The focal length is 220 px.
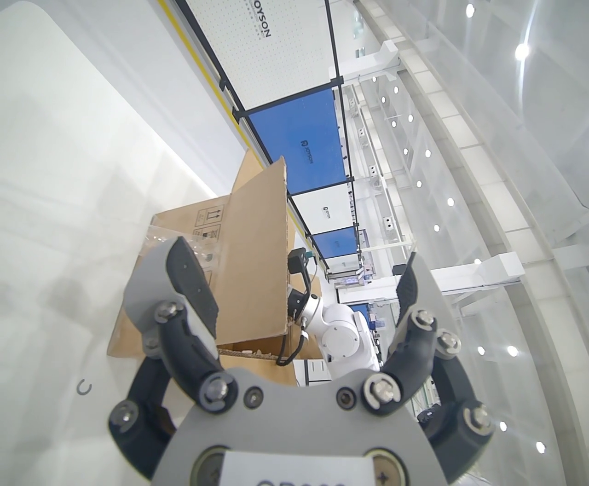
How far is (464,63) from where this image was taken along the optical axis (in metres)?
4.38

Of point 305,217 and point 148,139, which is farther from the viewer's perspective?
point 305,217

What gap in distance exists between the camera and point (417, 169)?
6.35 m

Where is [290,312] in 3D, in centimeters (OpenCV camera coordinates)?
(-1.9, 14.0, 44.5)

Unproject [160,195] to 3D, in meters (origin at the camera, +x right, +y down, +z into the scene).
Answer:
(-0.269, -0.093, 0.415)

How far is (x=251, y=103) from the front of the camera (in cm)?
222.7

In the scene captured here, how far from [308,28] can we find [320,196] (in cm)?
212.1

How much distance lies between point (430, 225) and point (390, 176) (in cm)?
195.7

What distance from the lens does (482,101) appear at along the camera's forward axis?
425.3cm

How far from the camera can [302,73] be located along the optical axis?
79.09 inches

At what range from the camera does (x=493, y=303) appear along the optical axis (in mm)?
4737

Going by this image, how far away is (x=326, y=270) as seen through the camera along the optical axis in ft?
19.75

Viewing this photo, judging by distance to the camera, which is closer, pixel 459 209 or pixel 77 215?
pixel 77 215

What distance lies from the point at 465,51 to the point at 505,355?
21.950 ft

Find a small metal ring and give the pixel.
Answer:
(84, 386)

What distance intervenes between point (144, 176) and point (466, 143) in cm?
624.2

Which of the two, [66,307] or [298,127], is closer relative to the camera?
[66,307]

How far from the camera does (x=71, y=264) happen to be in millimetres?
260
